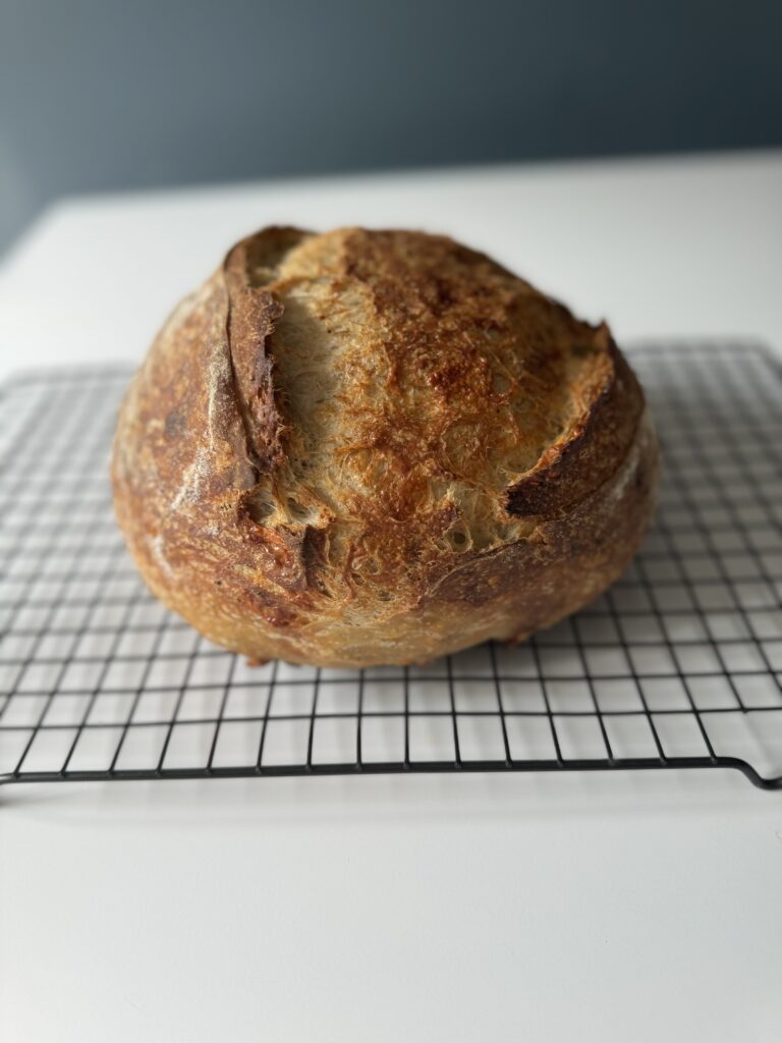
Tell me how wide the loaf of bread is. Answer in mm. 205 millimetres.
